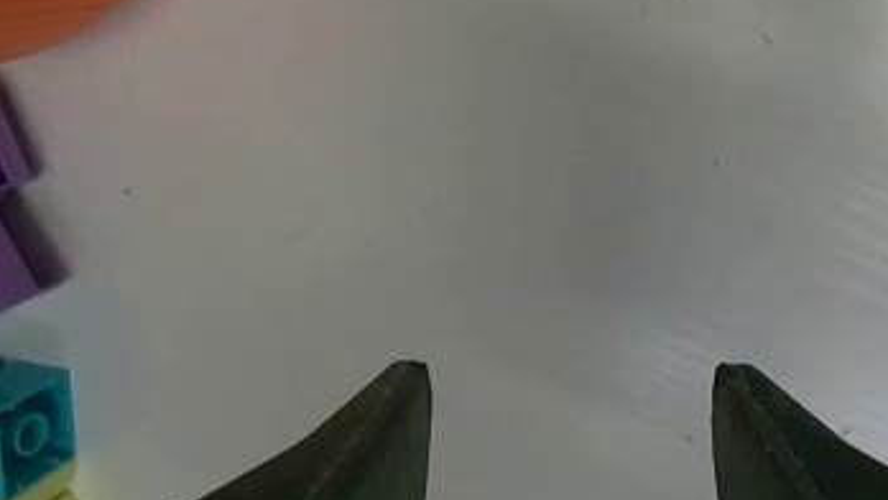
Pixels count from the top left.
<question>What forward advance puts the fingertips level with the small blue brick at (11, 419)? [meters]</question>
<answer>0.075 meters</answer>
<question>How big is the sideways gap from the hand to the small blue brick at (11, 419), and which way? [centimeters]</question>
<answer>left: 16.9 centimeters</answer>
